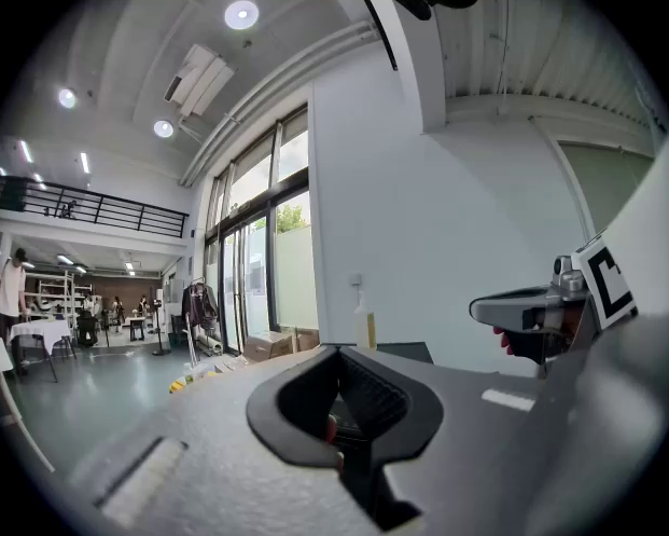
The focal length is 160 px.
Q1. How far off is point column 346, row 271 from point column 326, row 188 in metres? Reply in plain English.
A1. Best guess: 0.81 meters.

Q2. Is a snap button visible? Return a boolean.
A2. False

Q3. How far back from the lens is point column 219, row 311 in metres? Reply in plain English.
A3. I'd say 2.77 meters.

